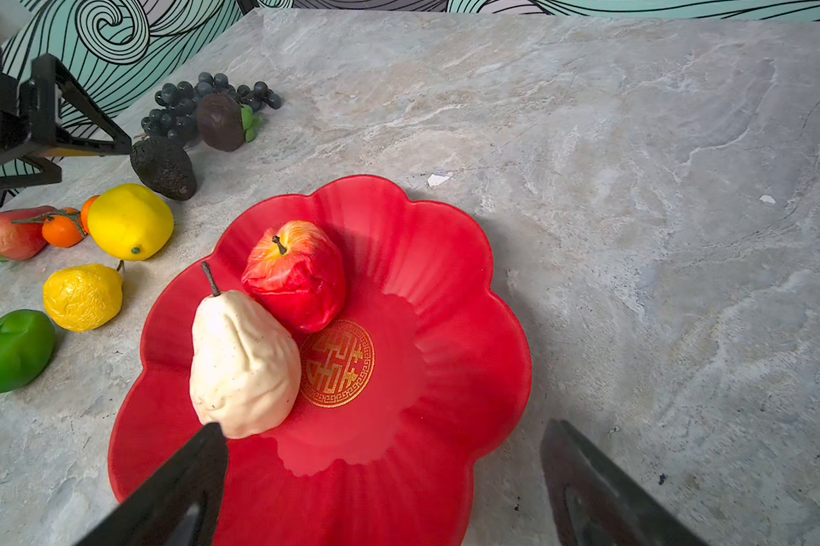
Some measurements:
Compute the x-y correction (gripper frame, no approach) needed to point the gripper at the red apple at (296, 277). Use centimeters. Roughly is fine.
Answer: 5 to the left, 4 down
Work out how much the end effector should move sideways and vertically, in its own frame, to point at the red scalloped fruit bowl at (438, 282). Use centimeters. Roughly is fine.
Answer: 4 to the right, 6 down
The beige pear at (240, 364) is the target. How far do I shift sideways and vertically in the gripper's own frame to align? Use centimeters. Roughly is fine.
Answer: 8 to the left, 6 down
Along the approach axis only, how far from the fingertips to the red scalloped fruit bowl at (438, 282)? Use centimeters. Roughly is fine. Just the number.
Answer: 15
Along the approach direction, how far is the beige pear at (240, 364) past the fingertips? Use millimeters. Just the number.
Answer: 87
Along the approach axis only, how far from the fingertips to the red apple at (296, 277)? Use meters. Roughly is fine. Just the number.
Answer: 0.13
